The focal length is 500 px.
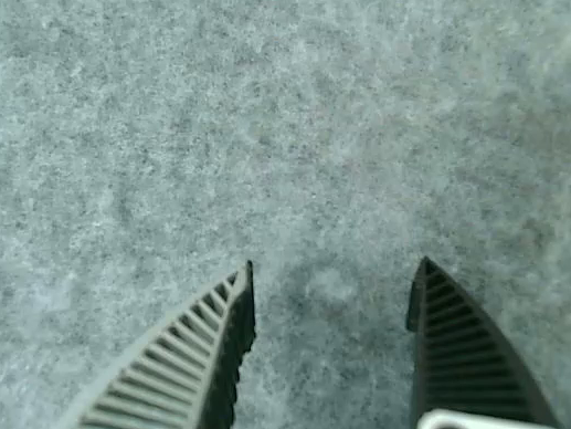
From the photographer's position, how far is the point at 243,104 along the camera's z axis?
0.145m

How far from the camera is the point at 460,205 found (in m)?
0.137

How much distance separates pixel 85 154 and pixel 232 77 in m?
0.048

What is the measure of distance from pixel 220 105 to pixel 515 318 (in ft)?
0.328

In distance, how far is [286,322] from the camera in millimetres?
136

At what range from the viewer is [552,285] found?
0.133 meters

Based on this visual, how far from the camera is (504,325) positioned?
132 mm

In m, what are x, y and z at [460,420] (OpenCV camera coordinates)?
(0.027, 0.032, 0.077)

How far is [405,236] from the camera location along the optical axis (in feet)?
0.449

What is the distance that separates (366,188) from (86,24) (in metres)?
0.096

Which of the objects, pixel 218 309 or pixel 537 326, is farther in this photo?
pixel 537 326

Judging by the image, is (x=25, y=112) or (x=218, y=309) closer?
(x=218, y=309)

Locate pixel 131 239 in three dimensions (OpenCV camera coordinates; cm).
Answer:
(-4.3, 0.7, 14.2)

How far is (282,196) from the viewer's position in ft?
0.462

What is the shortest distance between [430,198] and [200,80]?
0.074 metres

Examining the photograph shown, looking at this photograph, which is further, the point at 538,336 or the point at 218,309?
the point at 538,336

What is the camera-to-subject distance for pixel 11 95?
150mm

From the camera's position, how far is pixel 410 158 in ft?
0.458

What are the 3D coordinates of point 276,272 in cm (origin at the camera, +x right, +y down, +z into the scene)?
(-0.2, 1.6, 13.8)

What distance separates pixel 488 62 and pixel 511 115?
0.017 metres
